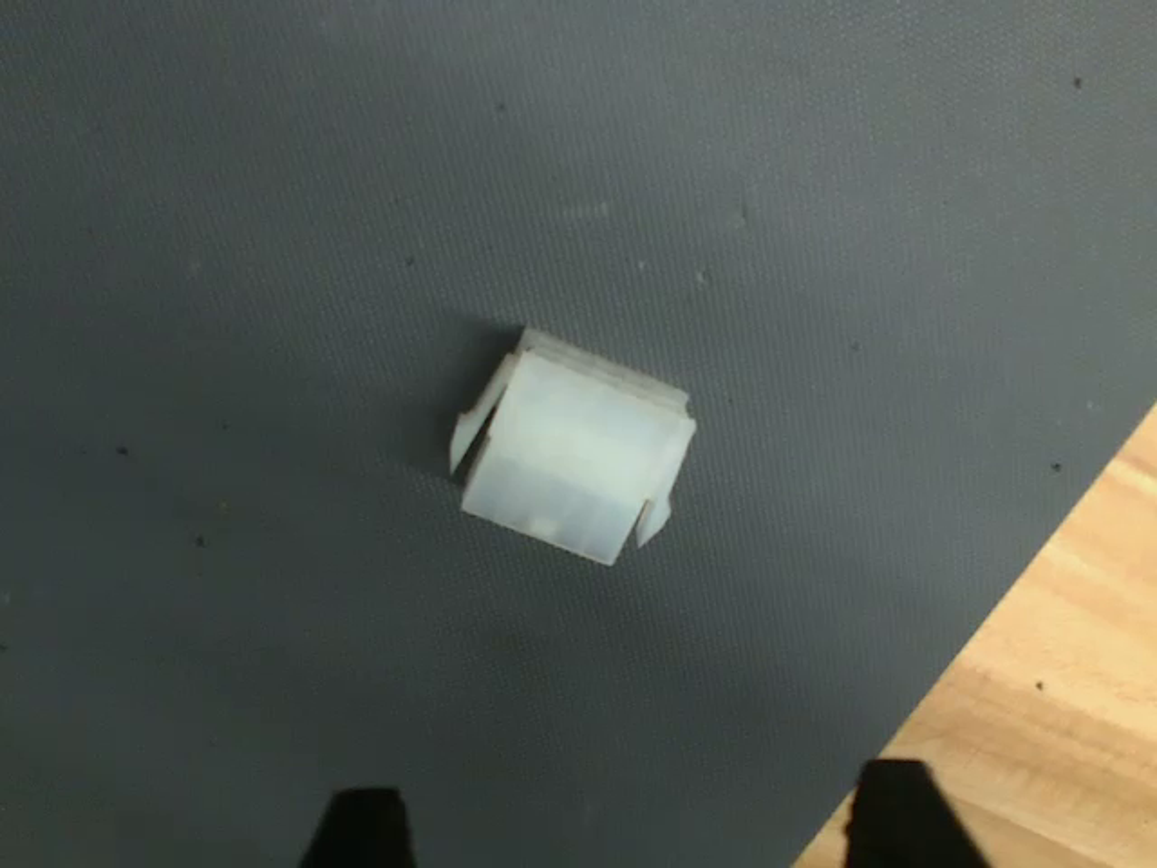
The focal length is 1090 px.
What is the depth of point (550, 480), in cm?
14.4
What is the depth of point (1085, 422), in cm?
15.8
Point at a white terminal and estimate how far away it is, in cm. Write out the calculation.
Location: (584, 447)
Edges: (472, 410), (671, 486)
Size in pixels = √((671 - 472)² + (486 - 410)²) = 213 px
Physical size ≈ 2.8 cm
Depth = focal length × physical size / size in pixels = 1090 × 2.8 / 213 = 14.3 cm
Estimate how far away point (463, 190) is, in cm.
14.2
